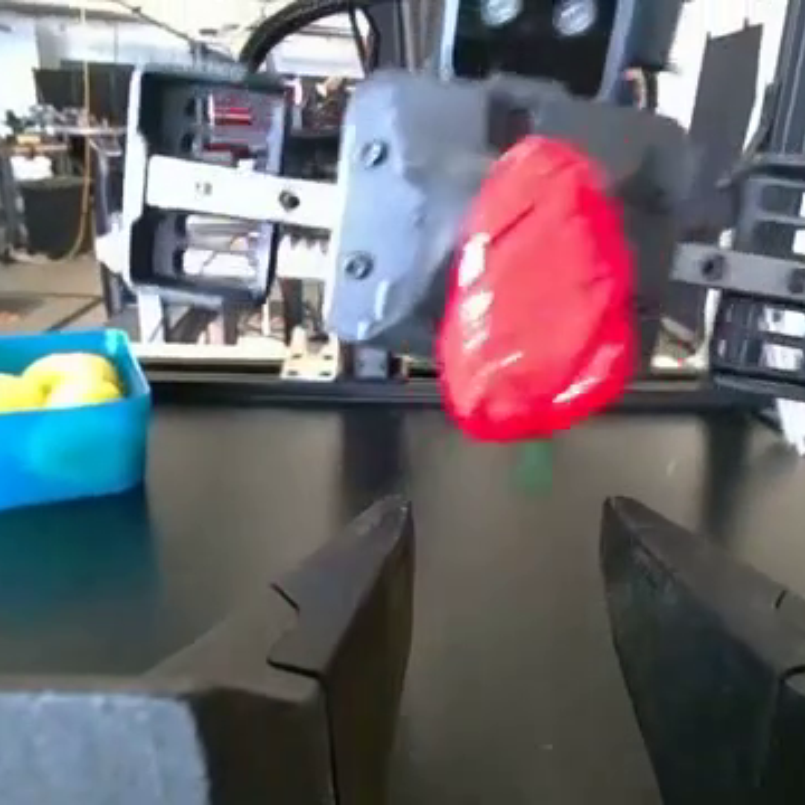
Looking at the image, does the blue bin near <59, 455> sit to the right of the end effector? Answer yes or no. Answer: no
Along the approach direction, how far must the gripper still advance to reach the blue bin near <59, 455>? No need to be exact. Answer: approx. 30cm
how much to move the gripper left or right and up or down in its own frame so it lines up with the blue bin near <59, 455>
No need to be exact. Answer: left 25cm and down 12cm
